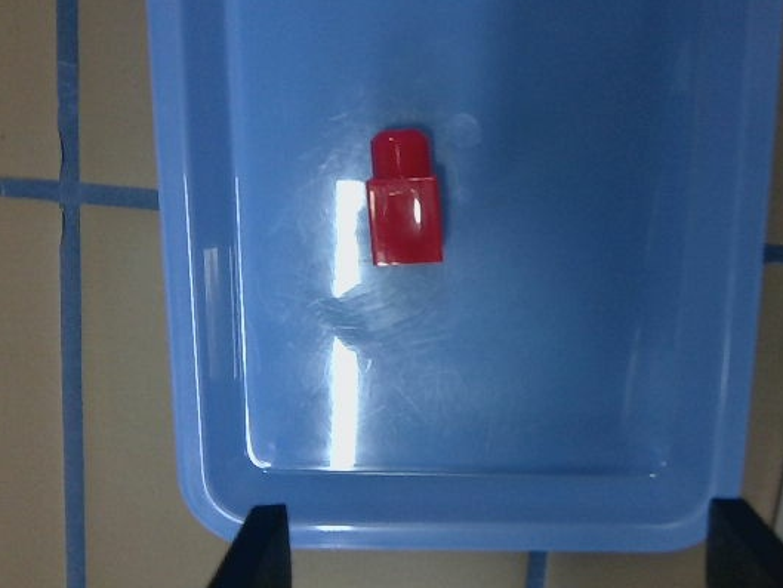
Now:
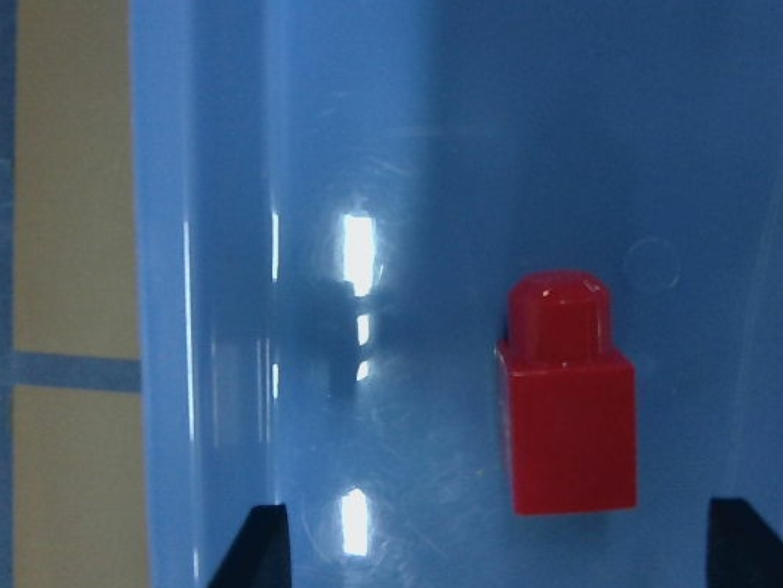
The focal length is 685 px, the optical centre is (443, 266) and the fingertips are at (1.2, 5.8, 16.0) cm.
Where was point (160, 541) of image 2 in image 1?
[172, 284]
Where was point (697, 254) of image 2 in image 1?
[489, 125]
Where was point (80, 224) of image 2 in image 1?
[118, 104]
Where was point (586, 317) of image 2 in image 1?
[413, 152]
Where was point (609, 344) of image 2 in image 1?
[428, 169]
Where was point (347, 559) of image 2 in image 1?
[281, 295]
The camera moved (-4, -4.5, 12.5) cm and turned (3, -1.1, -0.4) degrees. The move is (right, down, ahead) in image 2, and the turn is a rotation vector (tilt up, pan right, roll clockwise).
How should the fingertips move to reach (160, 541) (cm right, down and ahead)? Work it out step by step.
Match in image 1: (172, 284)
Lens distortion: small
With the camera's turn undone = (172, 284) rotated by (-3, 1.1, 0.4) degrees = (186, 318)
Shift in y = 318 - 541 = -223 px
Pixels from centre = 318 - 266 = 52 px
Depth = (focal length * move down - pixels from centre * move ahead) / shift = (685 * (-4.5) - 52 * 12.5) / (-223) = (-3082.5 - 650) / (-223) = -3732.5 / (-223) = 16.7 cm
Right of the camera = (x - centre x) * depth / focal length = (160 - 443) * 16.7 / 685 = -6.9 cm
Down from the camera = (y - centre y) * depth / focal length = (541 - 266) * 16.7 / 685 = 6.7 cm
From the fingertips = (right, down, depth) - fingertips = (-6.9, 6.7, 16.7) - (1.2, 5.8, 16.0) = (-8.1, 0.9, 0.7) cm
Would closing now pinch that exact spot? no
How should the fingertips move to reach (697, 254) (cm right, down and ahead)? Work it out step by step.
Match in image 1: (489, 125)
Lens distortion: small
With the camera's turn undone = (489, 125) rotated by (-3, 1.1, 0.4) degrees = (503, 162)
Shift in x = 503 - 697 = -194 px
Pixels from centre = 503 - 443 = 60 px
Depth = (focal length * move right - pixels from centre * move ahead) / shift = (685 * (-4) - 60 * 12.5) / (-194) = (-2740 - 750) / (-194) = -3490 / (-194) = 18.0 cm
Right of the camera = (x - centre x) * depth / focal length = (697 - 443) * 18.0 / 685 = 6.7 cm
Down from the camera = (y - centre y) * depth / focal length = (254 - 266) * 18.0 / 685 = -0.3 cm
From the fingertips = (right, down, depth) - fingertips = (6.7, -0.3, 18.0) - (1.2, 5.8, 16.0) = (5.5, -6.1, 2.0) cm
Would closing now pinch that exact spot? no
